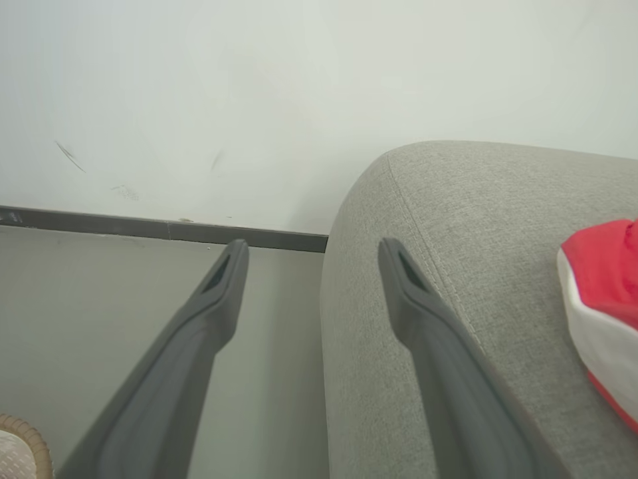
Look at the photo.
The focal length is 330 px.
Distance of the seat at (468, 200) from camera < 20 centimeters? nope
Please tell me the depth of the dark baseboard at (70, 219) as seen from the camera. 65.0 centimeters or so.
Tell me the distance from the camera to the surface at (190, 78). Somewhere near 51.1 centimeters.
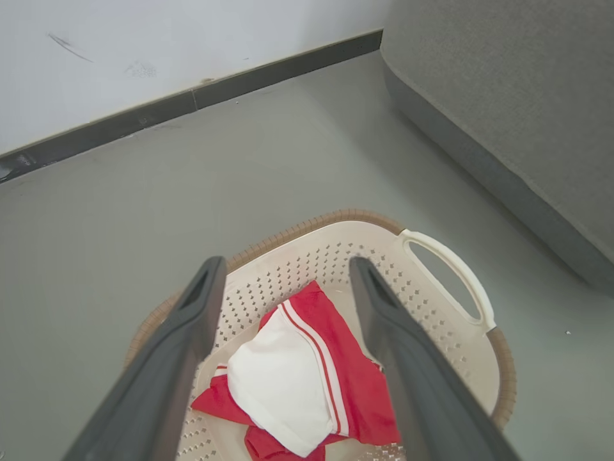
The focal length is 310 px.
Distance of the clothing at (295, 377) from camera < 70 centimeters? yep
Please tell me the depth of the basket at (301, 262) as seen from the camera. 36.0 centimeters or so.
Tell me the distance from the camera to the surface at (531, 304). Somewhere near 46.8 centimeters.
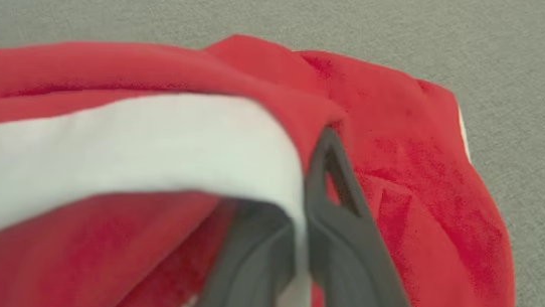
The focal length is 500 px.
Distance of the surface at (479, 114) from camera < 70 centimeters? yep
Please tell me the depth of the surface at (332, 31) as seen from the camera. 34.1 centimeters or so.
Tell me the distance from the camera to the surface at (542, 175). Somewhere near 26.4 centimeters.
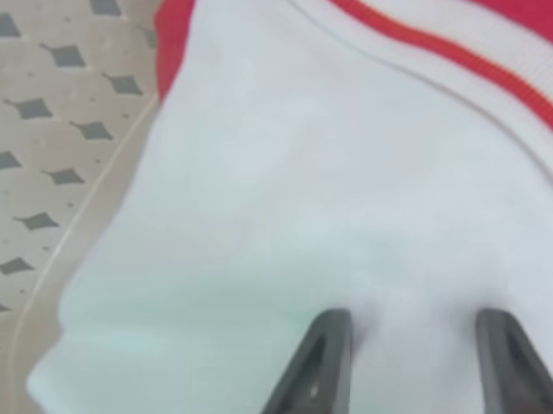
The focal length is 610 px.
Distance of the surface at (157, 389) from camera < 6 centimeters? nope
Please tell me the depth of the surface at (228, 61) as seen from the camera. 13.8 centimeters or so.
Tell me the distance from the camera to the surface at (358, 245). Somewhere near 12.3 centimeters.
